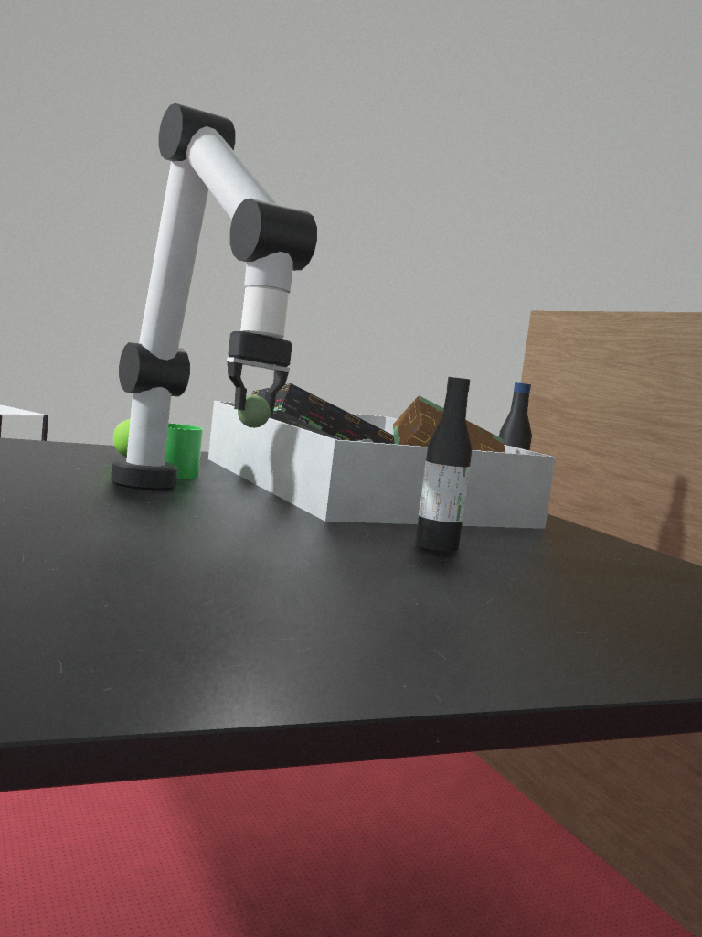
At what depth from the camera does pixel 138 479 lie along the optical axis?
141.2 cm

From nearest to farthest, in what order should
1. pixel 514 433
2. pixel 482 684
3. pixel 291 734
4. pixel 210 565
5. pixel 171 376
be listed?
1. pixel 291 734
2. pixel 482 684
3. pixel 210 565
4. pixel 171 376
5. pixel 514 433

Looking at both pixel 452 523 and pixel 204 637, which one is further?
pixel 452 523

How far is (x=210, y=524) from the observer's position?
1.21 m

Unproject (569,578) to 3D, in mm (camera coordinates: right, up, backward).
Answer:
(275, -138, -1147)

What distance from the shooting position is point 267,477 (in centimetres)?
156.0

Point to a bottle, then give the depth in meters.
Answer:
[446,474], 1.210 meters

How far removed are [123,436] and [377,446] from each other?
59.4 cm

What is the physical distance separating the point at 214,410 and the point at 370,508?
0.60 m

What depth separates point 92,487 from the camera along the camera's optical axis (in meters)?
1.39

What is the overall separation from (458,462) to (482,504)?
257 millimetres

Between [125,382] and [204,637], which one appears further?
[125,382]

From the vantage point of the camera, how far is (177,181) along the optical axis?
4.383 ft

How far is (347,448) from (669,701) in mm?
687

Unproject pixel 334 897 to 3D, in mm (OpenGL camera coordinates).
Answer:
(-31, -791, -1687)

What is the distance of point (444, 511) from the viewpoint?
1.22 metres

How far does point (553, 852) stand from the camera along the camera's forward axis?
1.94 meters

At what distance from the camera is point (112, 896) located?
5.283 feet
